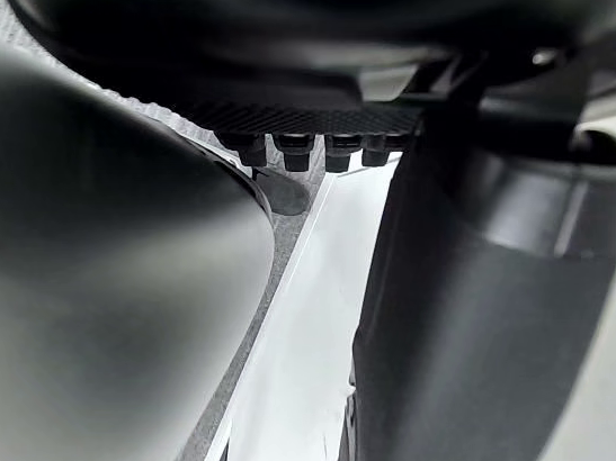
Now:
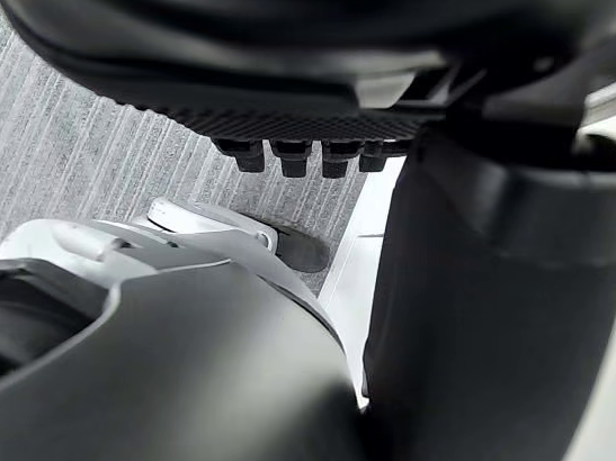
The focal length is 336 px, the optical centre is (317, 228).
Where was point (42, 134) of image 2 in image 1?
hidden
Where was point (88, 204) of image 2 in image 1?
hidden
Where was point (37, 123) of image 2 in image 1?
hidden
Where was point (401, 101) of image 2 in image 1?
on the gripper
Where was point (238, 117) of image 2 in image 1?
on the gripper
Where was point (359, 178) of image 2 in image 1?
hidden
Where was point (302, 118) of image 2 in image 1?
on the gripper
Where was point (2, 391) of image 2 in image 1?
out of view
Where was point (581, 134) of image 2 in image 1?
on the gripper
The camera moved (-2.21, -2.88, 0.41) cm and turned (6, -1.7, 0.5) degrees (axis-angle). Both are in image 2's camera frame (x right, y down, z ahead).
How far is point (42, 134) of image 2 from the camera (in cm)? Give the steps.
In image 1: hidden, so can't triangulate
Depth by eye: about 56.4 cm
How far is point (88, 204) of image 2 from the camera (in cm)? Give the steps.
In image 1: hidden, so can't triangulate
Depth by eye: about 57.1 cm
